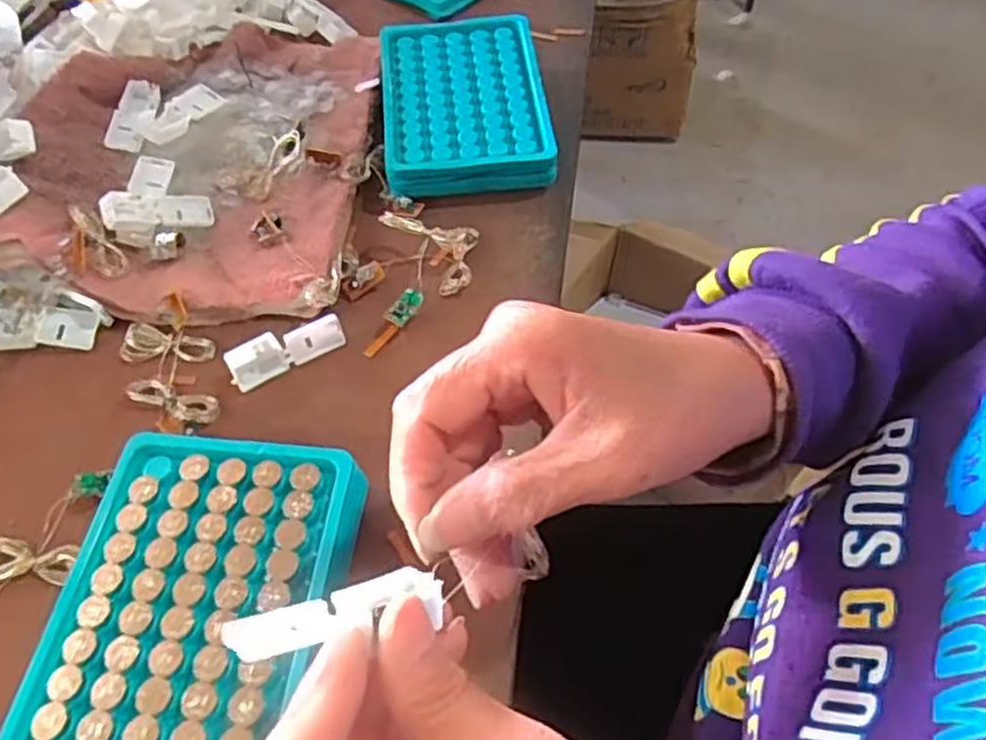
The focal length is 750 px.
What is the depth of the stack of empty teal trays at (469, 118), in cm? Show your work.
Edges: (469, 18), (469, 195)
True size ≈ 10.8 cm
Size in the image = 195 - 18 = 177 px
Distance from the camera = focal length · true size / size in the image = 750 · 10.8 / 177 = 45.8 cm
